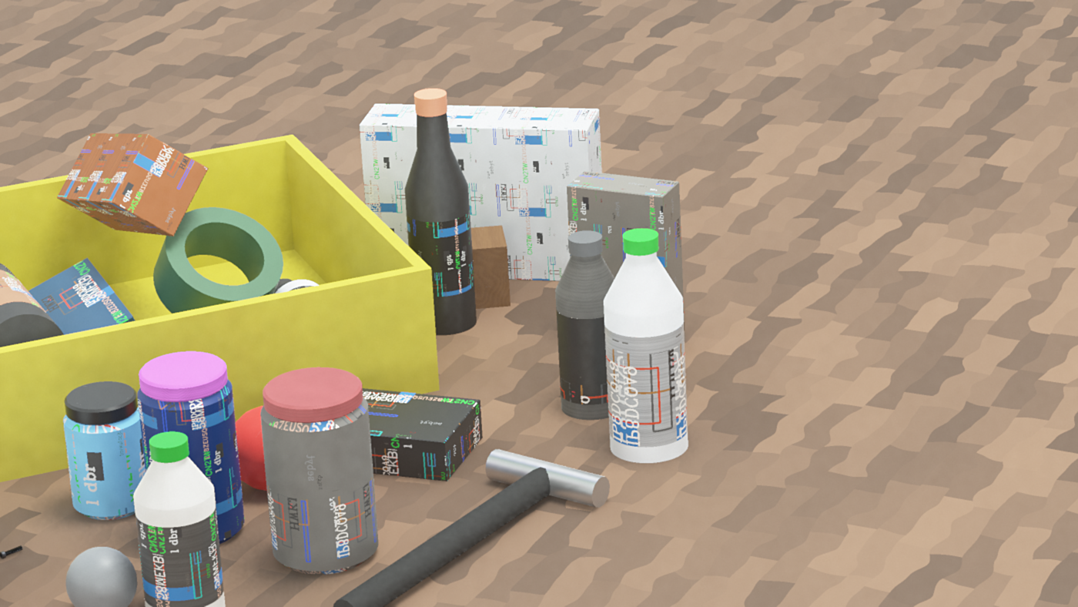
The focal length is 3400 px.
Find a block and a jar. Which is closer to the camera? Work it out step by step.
Block: pixel (490, 267), depth ≈ 324.8 cm
Jar: pixel (319, 471), depth ≈ 272.4 cm
Depths: 272.4 < 324.8
Answer: jar
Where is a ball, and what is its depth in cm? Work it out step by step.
Pixel: (101, 578)
Edges: (66, 576), (136, 576)
Size in pixels = 136 - 66 = 70 px
Real size ≈ 5.5 cm
Distance from the camera = focal length · real size / size in pixels = 3400 · 5.5 / 70 = 267.1 cm
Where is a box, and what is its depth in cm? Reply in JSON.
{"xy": [132, 182], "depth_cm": 309.6}
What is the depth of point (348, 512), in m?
2.746
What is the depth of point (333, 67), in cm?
395.1
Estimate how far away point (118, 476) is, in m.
2.859
